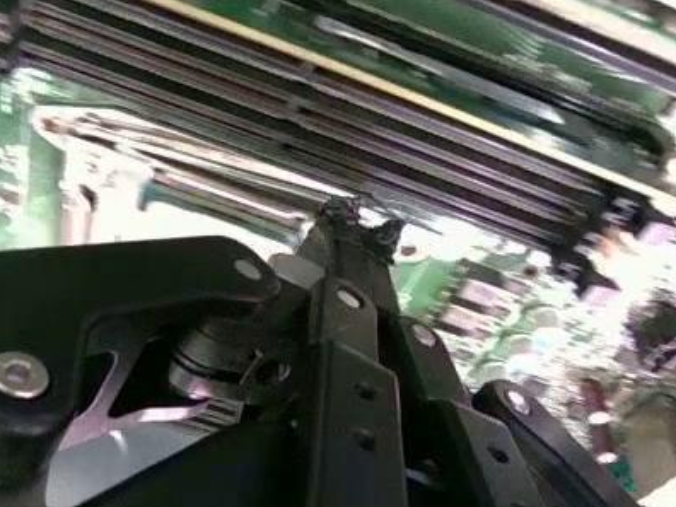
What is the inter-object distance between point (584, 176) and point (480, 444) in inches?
3.24

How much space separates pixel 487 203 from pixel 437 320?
3.9 cm

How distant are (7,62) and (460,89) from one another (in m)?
0.092

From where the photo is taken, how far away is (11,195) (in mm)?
180

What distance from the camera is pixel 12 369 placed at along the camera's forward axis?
0.228 ft

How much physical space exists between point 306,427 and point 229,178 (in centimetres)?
9.7

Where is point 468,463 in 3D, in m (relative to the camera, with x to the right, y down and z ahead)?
(0.017, 0.027, 0.087)

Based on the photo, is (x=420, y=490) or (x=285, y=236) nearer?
(x=420, y=490)

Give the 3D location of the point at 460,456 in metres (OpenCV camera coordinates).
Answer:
(0.016, 0.027, 0.089)

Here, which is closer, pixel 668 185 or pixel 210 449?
pixel 210 449

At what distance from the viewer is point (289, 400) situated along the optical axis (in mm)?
92

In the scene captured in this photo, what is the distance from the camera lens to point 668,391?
204 millimetres

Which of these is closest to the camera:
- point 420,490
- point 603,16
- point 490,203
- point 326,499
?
point 326,499

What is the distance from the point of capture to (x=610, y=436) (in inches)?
8.42

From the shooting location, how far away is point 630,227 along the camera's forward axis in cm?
14.8

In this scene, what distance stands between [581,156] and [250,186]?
0.259 ft

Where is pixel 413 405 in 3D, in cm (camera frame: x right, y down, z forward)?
(1.2, 2.4, 10.6)

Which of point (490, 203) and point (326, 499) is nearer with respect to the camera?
point (326, 499)

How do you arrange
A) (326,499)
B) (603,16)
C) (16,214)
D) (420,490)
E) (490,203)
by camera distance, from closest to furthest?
(326,499), (420,490), (603,16), (490,203), (16,214)

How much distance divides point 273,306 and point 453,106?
0.147 ft

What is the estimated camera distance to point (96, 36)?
14.3 centimetres

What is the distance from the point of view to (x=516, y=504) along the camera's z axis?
83mm

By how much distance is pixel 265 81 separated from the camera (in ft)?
0.483
